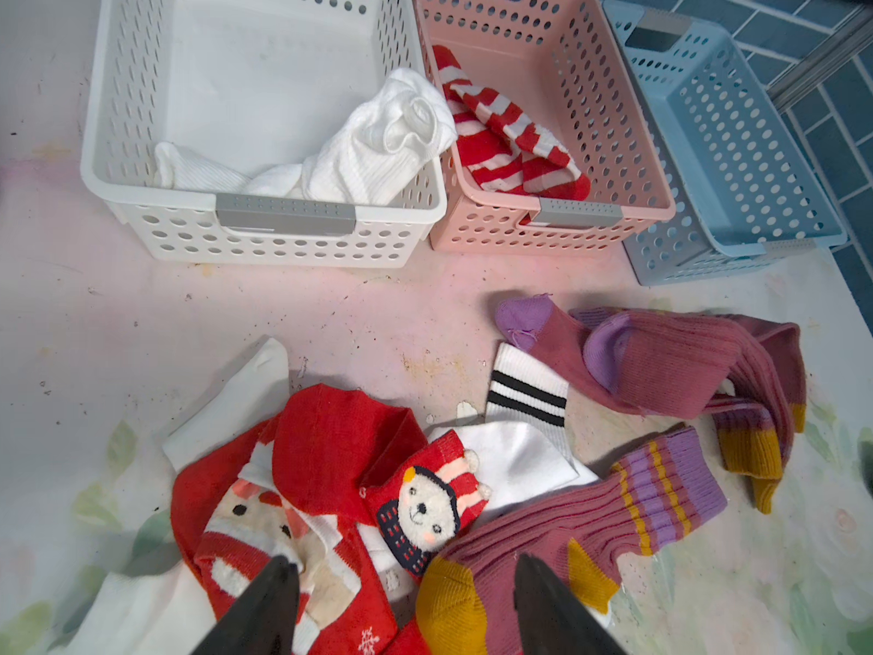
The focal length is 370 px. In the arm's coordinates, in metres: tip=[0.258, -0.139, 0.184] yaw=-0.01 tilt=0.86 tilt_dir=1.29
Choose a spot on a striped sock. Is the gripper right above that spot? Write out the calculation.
Striped sock: at (526, 387)
Spot straight below the gripper: (340, 523)
Gap right in the image ≈ 0.161 m
Gap up in the image ≈ 0.096 m
Image right, in the arm's axes = (cos(yaw), sin(yaw)) = (cos(-0.01), sin(-0.01)) = (1.000, -0.010)
Image up, in the arm's axes = (-sin(yaw), cos(yaw)) = (0.010, 1.000)
Move = gap right * image right + gap up * image up = 0.161 * (1.000, -0.010) + 0.096 * (0.010, 1.000) = (0.162, 0.094) m
Target = tip + move = (0.258, -0.139) + (0.162, 0.094) = (0.420, -0.045) m
Distance to move = sqrt(0.162^2 + 0.094^2) = 0.187 m
Lined up (within 0.02 m)? 0.187 >= 0.02, so no
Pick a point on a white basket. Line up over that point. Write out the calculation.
White basket: at (239, 80)
Spot straight below the gripper: (340, 523)
Gap right in the image ≈ -0.106 m
Gap up in the image ≈ 0.349 m
Image right, in the arm's axes = (cos(yaw), sin(yaw)) = (cos(-0.01), sin(-0.01)) = (1.000, -0.010)
Image up, in the arm's axes = (-sin(yaw), cos(yaw)) = (0.010, 1.000)
Move = gap right * image right + gap up * image up = -0.106 * (1.000, -0.010) + 0.349 * (0.010, 1.000) = (-0.103, 0.350) m
Target = tip + move = (0.258, -0.139) + (-0.103, 0.350) = (0.155, 0.211) m
Distance to move = sqrt((-0.103)^2 + 0.350^2) = 0.365 m
Already lined up (within 0.02 m)? 0.365 >= 0.02, so no
